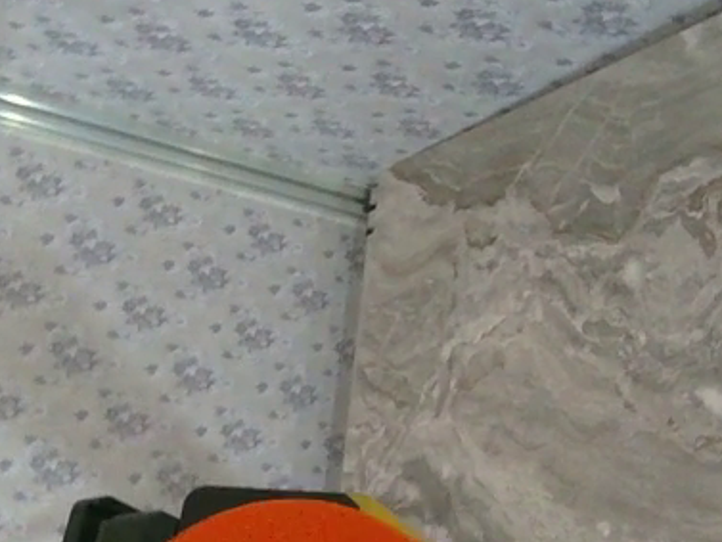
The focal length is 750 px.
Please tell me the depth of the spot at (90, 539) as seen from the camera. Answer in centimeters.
16.6 cm

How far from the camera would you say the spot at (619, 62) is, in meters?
0.580 m

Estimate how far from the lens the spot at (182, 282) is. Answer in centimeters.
82.5 cm

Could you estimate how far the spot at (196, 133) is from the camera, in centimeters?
81.0 cm

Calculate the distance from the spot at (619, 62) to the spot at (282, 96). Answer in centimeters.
29.8 cm

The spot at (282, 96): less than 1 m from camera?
Yes

